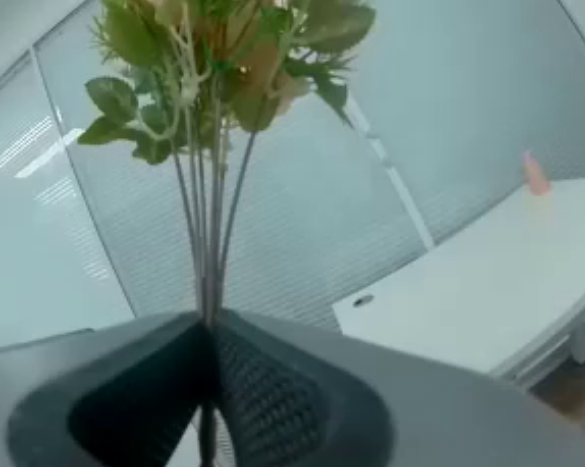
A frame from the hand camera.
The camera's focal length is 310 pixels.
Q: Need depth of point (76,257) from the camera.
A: 1089 mm or so.
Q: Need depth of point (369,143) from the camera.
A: 1049 mm or so.
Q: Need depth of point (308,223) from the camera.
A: 1097 mm or so.
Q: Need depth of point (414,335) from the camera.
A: 706 mm or so.
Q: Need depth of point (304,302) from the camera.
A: 1123 mm or so.
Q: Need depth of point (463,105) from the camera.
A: 1031 mm or so.
